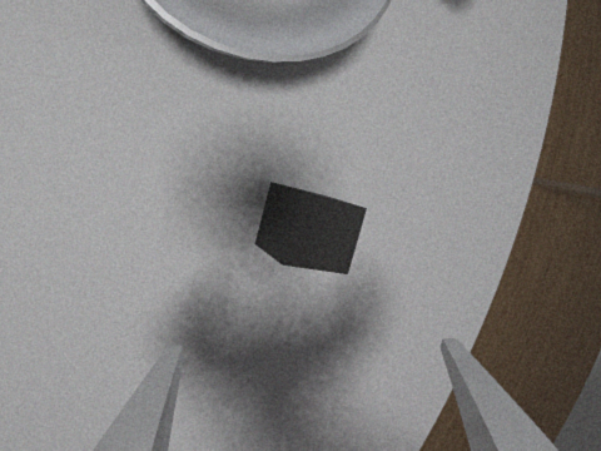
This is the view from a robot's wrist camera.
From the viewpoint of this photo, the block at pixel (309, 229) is 8 inches away.
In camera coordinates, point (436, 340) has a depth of 13 inches.
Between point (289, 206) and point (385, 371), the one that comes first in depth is point (289, 206).
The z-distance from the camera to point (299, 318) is 11 inches.
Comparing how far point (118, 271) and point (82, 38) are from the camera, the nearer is point (82, 38).
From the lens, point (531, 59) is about 13 inches away.
